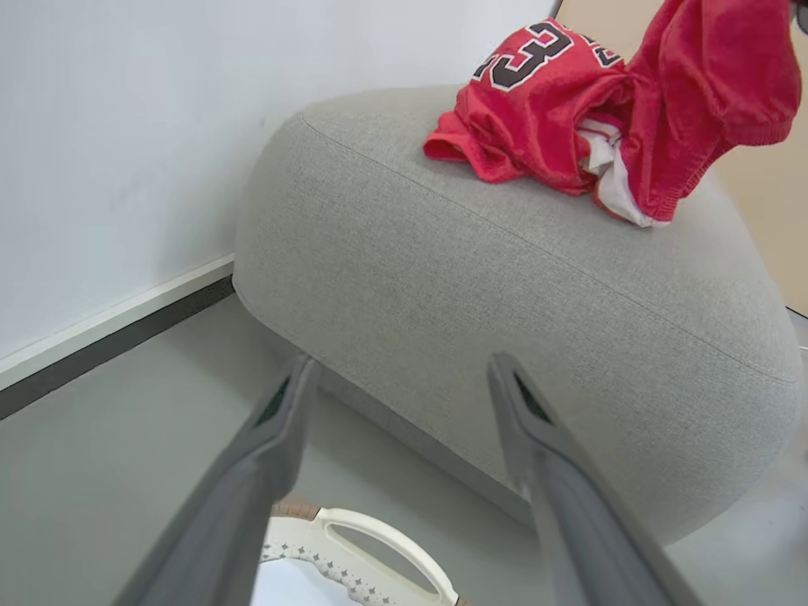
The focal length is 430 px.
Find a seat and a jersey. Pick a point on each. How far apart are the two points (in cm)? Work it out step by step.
Seat: at (531, 288), depth ≈ 34.6 cm
Jersey: at (521, 97), depth ≈ 34.9 cm
Gap in the image plane ≈ 15.9 cm
Depth gap = 34.9 − 34.6 = 0.3 cm
Straight-line distance = √(gap in the image plane² + depth gap²) = √(15.9² + 0.3²) = 15.9 cm
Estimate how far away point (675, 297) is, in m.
0.34
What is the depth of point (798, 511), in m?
0.69
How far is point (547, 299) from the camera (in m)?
0.34
